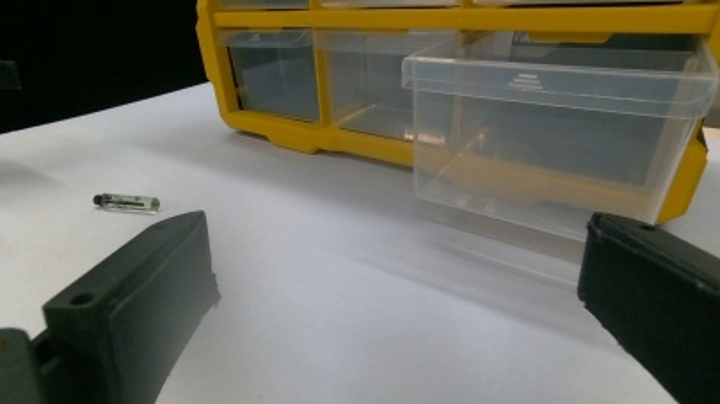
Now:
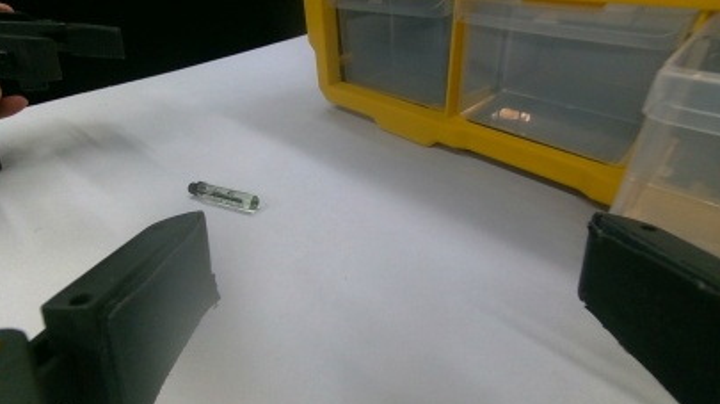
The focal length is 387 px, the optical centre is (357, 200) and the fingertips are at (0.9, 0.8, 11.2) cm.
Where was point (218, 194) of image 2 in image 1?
[124, 201]
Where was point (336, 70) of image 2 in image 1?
[234, 100]
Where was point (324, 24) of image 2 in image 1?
[218, 60]
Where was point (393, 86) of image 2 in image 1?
[281, 108]
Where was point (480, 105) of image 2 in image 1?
[352, 117]
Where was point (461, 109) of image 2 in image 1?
[334, 119]
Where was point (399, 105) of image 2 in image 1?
[286, 123]
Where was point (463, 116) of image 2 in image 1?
[336, 125]
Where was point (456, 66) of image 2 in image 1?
[324, 85]
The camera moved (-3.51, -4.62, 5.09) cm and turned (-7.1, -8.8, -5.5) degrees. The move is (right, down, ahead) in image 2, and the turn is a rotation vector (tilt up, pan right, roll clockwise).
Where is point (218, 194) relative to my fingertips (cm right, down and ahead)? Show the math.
Match in image 1: (124, 201)
Lens distortion: small
With the camera's turn undone = (124, 201) rotated by (7.1, 8.8, 5.5) degrees = (200, 136)
Parallax in y = 136 - 194 = -58 px
Pixels from centre = 136 - 200 = -64 px
Depth = (focal length * move down - pixels from centre * move ahead) / parallax = (387 * (-4.62) - (-64) * 5.09) / (-58) = (-1787.94 - (-325.76)) / (-58) = -1462.18 / (-58) = 25.2 cm
Right of the camera = (x - centre x) * depth / focal length = (218 - 357) * 25.2 / 387 = -9.1 cm
Down from the camera = (y - centre y) * depth / focal length = (194 - 200) * 25.2 / 387 = -0.4 cm
From the fingertips = (right, down, depth) - fingertips = (-9.1, -0.4, 25.2) - (0.9, 0.8, 11.2) = (-10.0, -1.2, 14.0) cm
Between the fingers? no
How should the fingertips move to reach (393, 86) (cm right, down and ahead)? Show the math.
Match in image 1: (281, 108)
Lens distortion: small
With the camera's turn undone = (281, 108) rotated by (7.1, 8.8, 5.5) degrees = (351, 53)
Parallax in x = 351 - 393 = -42 px
Pixels from centre = 351 - 357 = -6 px
Depth = (focal length * move right - pixels from centre * move ahead) / parallax = (387 * (-3.51) - (-6) * 5.09) / (-42) = (-1358.37 - (-30.54)) / (-42) = -1327.83 / (-42) = 31.6 cm
Right of the camera = (x - centre x) * depth / focal length = (393 - 357) * 31.6 / 387 = 2.9 cm
Down from the camera = (y - centre y) * depth / focal length = (86 - 200) * 31.6 / 387 = -9.3 cm
From the fingertips = (right, down, depth) - fingertips = (2.9, -9.3, 31.6) - (0.9, 0.8, 11.2) = (2.0, -10.1, 20.4) cm
Between the fingers? no
